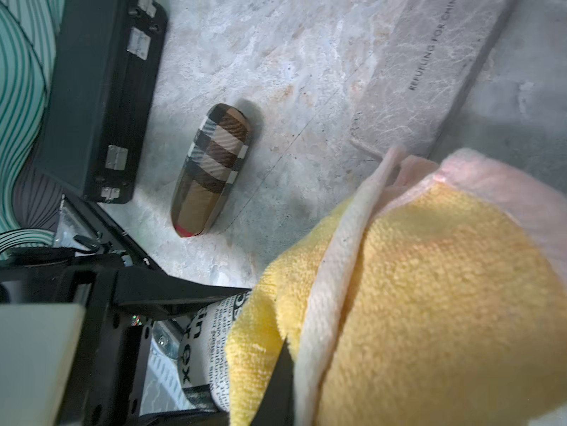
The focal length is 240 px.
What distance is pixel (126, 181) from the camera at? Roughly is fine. About 42 centimetres from the camera.
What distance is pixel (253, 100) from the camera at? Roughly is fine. About 30 centimetres from the camera.
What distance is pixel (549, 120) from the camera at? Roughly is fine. About 15 centimetres from the camera.
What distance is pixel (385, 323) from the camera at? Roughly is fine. About 7 centimetres from the camera.
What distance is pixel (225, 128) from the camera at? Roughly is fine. About 28 centimetres from the camera.
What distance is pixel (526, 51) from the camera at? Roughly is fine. About 16 centimetres from the camera.
